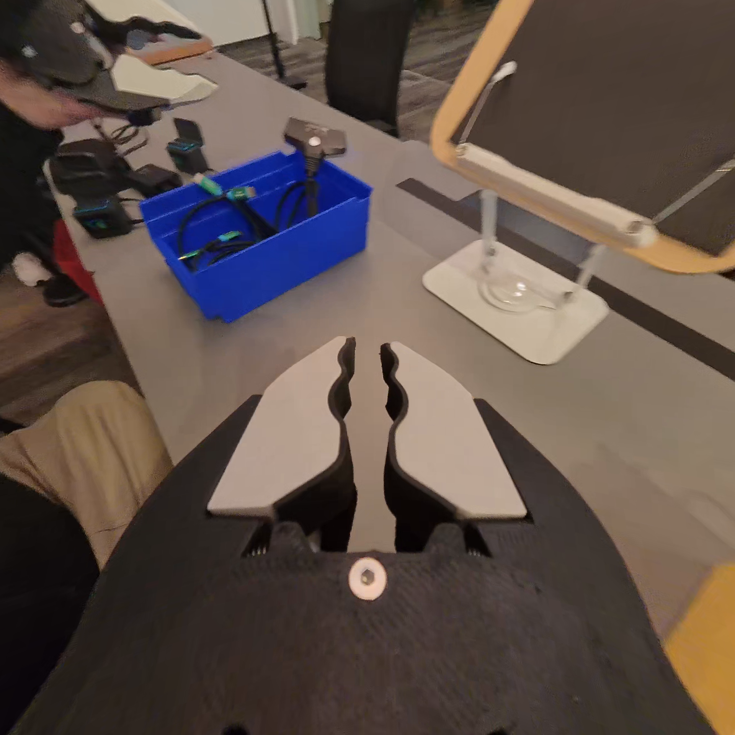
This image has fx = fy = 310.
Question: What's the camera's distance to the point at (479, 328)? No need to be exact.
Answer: About 0.43 m.

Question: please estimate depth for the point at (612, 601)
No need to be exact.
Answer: About 0.05 m.

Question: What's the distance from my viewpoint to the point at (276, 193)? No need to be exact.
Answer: About 0.56 m.

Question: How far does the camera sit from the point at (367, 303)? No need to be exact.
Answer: About 0.47 m.

